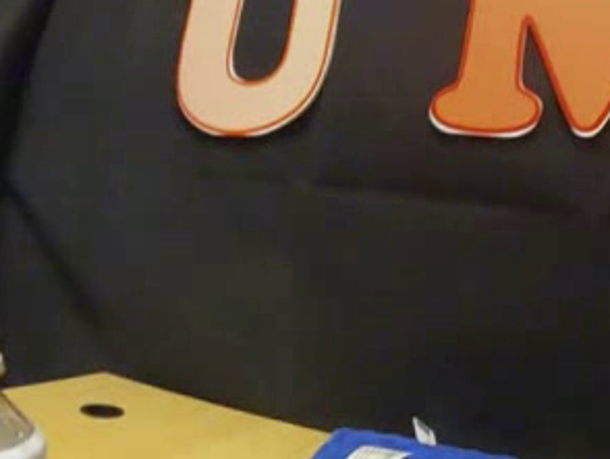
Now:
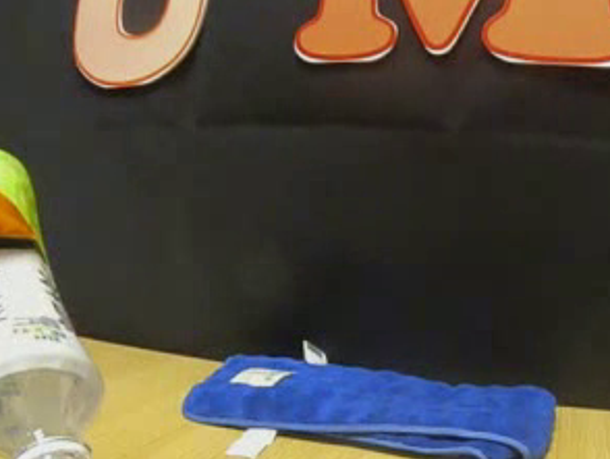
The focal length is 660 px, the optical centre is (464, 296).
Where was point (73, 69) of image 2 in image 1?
[176, 111]
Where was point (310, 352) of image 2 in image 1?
[420, 430]
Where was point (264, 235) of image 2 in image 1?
[382, 305]
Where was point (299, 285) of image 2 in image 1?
[412, 360]
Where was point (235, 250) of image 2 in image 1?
[348, 317]
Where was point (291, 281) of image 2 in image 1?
[404, 355]
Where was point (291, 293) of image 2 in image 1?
[403, 368]
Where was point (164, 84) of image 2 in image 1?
[279, 137]
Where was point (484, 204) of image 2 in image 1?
out of view
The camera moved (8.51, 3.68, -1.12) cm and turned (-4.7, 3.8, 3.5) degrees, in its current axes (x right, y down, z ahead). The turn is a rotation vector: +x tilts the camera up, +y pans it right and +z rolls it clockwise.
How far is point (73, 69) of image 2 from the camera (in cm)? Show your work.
In image 1: (176, 111)
Lens distortion: too large to triangulate
Depth ≈ 73.2 cm
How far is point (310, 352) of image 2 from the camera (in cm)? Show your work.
In image 1: (420, 430)
Lens distortion: too large to triangulate
Depth ≈ 70.6 cm
